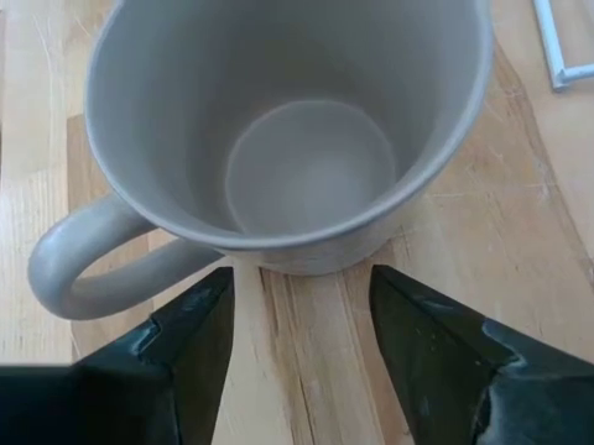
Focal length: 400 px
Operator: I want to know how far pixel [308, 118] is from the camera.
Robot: 18.5 cm
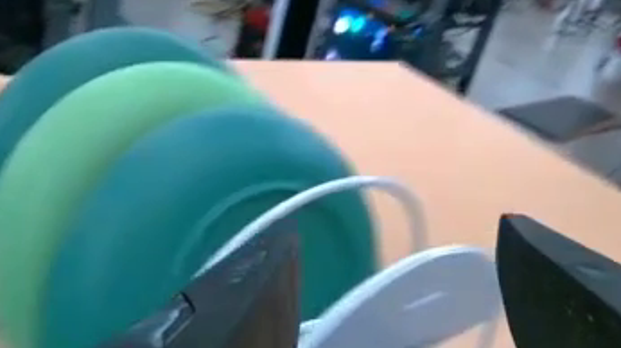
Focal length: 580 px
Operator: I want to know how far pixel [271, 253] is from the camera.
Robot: 9.2 cm
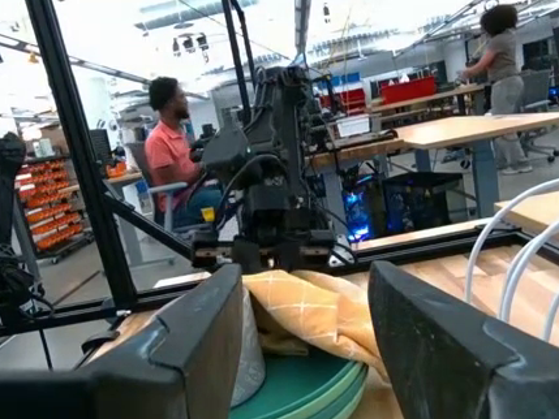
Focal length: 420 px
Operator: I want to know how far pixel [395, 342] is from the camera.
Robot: 9.1 cm
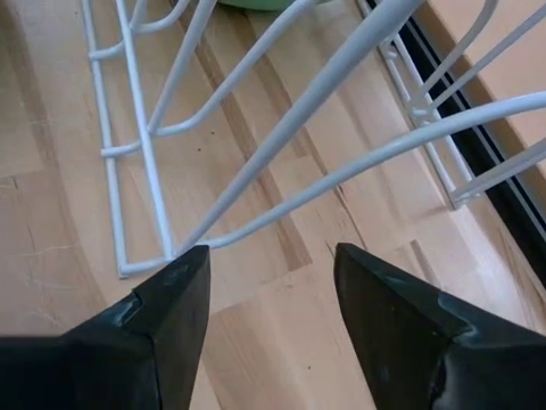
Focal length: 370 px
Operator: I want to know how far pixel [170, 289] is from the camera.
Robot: 7.4 cm
